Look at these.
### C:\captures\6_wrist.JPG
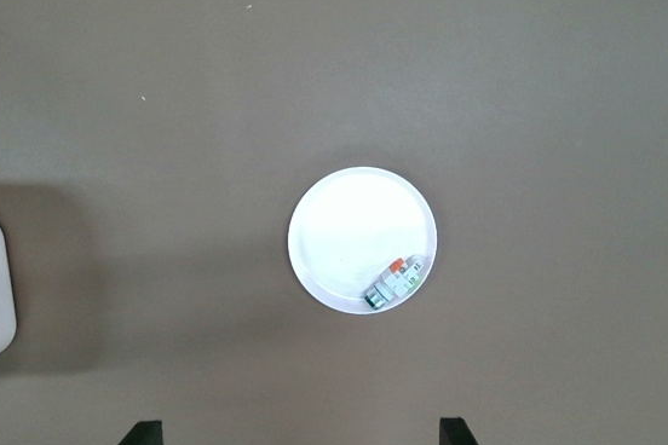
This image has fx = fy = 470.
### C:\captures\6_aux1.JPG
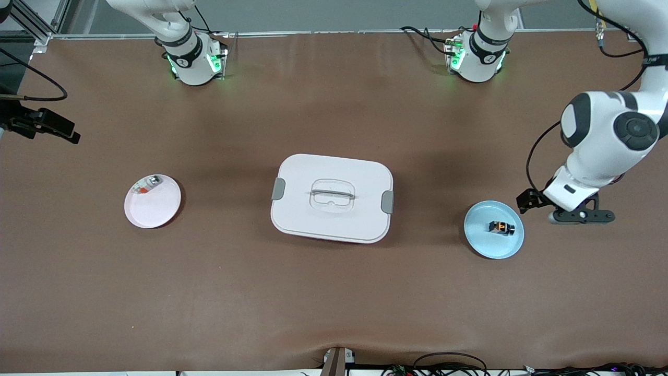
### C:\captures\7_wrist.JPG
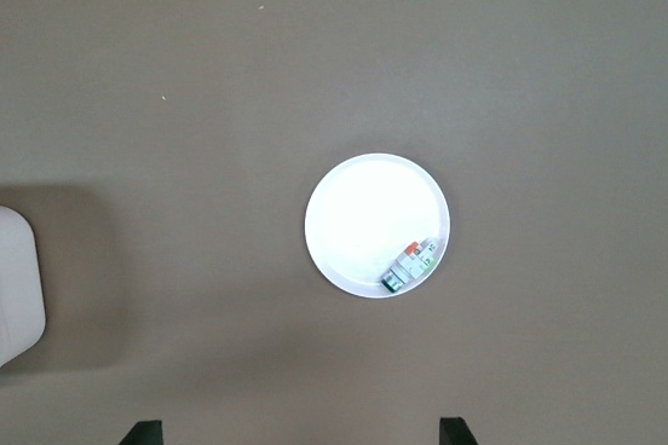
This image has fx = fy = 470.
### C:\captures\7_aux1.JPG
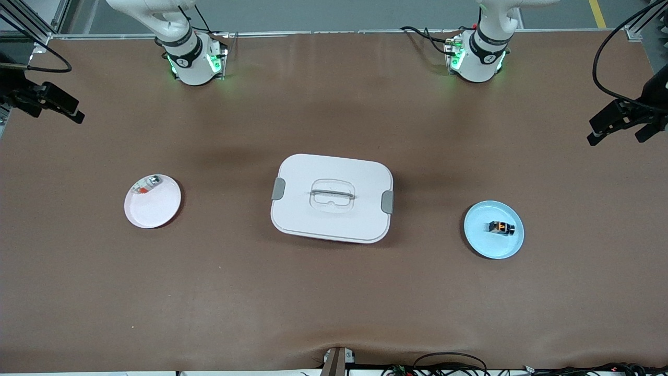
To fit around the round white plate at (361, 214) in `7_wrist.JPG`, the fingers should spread 7.4 inches.
